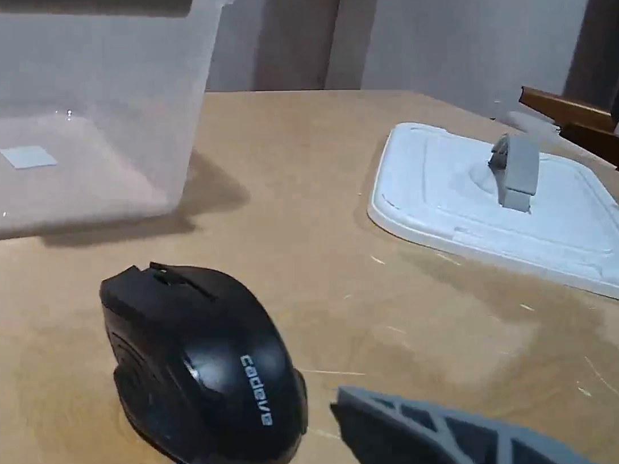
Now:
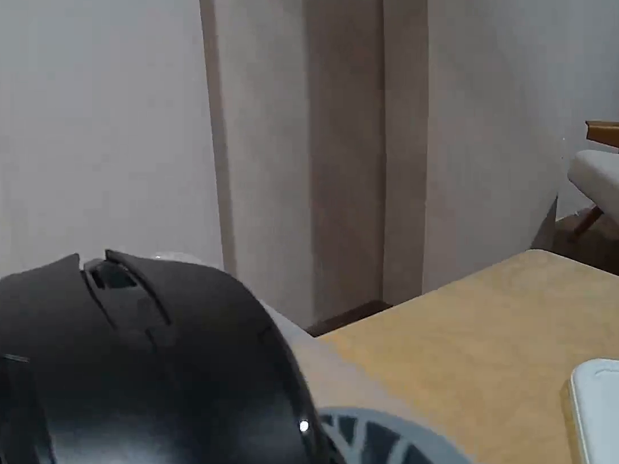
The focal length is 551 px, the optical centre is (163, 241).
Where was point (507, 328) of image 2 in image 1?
[359, 112]
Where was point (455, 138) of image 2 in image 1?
[392, 64]
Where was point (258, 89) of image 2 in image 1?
out of view
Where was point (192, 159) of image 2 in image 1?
hidden
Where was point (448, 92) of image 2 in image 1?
[393, 19]
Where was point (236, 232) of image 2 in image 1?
hidden
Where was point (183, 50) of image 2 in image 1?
out of view
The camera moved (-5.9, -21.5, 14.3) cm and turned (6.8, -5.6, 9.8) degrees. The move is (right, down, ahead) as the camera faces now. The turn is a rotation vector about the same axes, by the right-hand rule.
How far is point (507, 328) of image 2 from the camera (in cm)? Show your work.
Match in image 1: (359, 112)
Lens distortion: too large to triangulate
Depth ≈ 52.8 cm
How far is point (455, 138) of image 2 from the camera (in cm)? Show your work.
Match in image 1: (392, 64)
Lens distortion: too large to triangulate
Depth ≈ 177.6 cm
